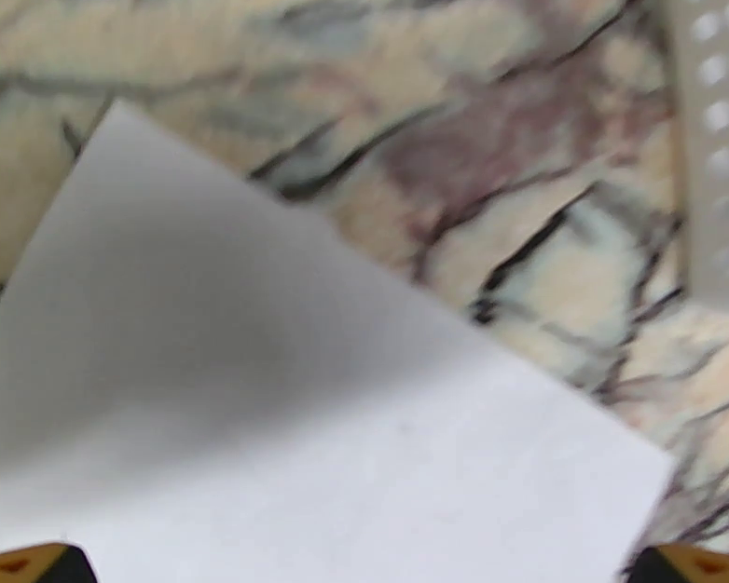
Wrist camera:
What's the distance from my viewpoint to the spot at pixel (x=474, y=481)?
Approx. 159 millimetres
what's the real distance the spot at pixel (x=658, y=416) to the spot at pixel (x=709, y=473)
Approx. 42 millimetres
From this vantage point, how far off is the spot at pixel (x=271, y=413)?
Approx. 143 millimetres
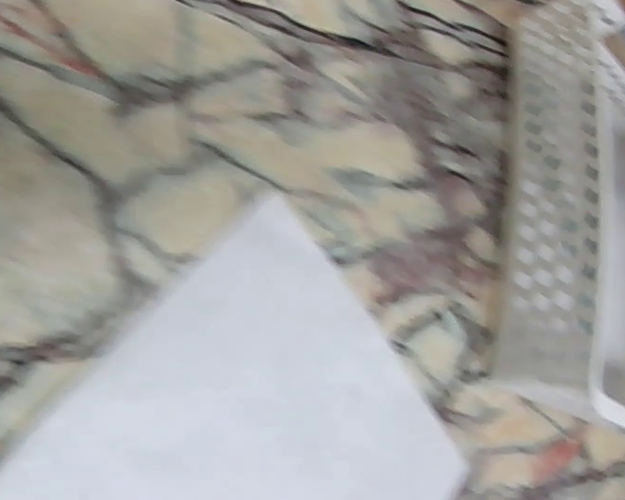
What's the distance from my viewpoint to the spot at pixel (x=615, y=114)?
Approx. 506 millimetres
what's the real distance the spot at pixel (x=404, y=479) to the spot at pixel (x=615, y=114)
Approx. 388 millimetres
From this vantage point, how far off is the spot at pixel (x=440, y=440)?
Approx. 328 millimetres
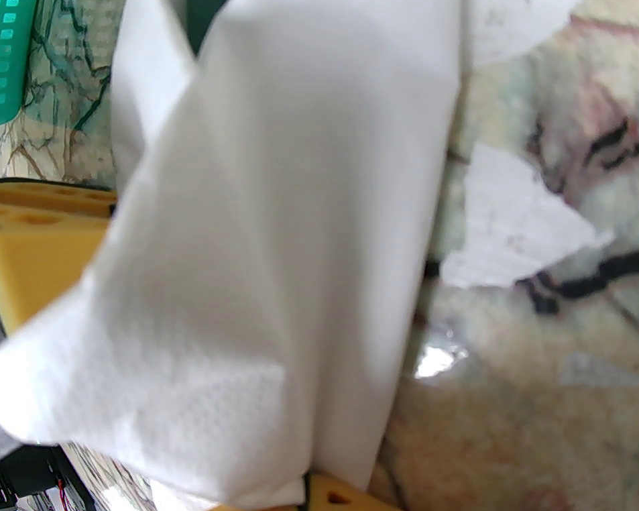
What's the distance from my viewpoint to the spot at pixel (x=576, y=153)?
Approx. 50 millimetres
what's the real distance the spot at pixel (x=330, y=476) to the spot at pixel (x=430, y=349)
Approx. 35 millimetres
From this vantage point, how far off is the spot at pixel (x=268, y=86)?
Approx. 59 millimetres
